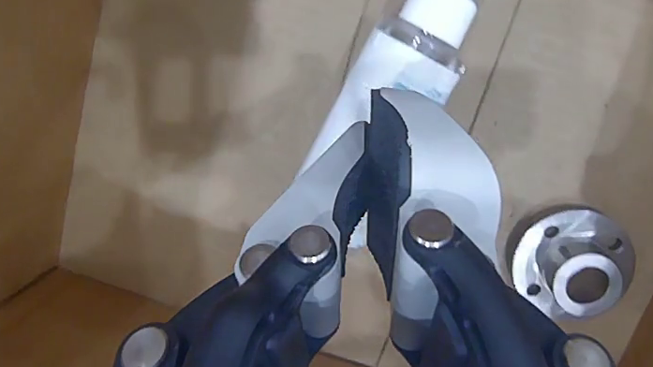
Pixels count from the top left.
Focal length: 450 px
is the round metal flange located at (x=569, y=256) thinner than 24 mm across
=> No.
